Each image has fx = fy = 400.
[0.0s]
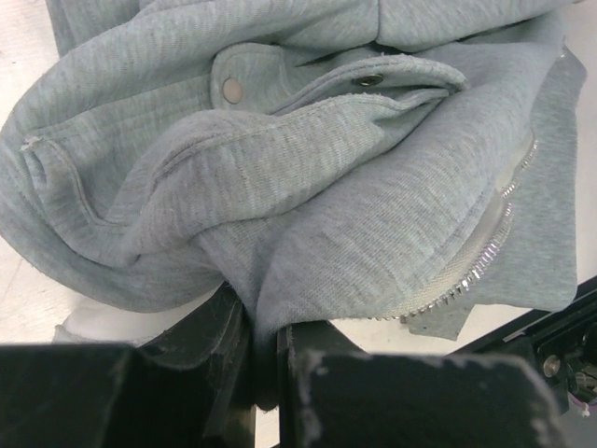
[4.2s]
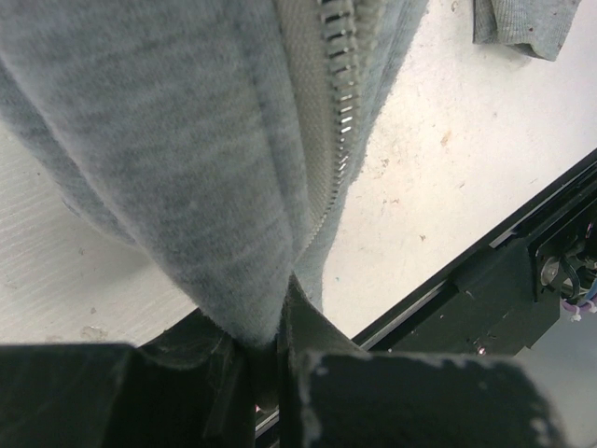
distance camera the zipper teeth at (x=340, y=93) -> 86 mm
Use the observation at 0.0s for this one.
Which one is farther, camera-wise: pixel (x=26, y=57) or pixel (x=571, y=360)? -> pixel (x=571, y=360)
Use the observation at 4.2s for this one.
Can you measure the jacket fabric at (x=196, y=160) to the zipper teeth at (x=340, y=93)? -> 35 mm
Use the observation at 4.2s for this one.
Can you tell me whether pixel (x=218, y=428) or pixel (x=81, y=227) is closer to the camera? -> pixel (x=218, y=428)
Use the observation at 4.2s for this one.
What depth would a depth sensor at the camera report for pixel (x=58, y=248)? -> 167 mm
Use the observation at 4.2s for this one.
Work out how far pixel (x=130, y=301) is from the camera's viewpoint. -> 190 mm
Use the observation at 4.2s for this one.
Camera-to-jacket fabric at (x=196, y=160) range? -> 73 mm
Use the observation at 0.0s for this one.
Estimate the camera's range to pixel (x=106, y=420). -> 31 mm
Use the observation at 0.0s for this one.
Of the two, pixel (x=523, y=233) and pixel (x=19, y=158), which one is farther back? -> pixel (x=523, y=233)
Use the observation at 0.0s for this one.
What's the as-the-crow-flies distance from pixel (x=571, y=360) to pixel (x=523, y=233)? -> 242 mm
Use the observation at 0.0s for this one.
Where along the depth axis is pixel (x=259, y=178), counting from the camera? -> 118 mm
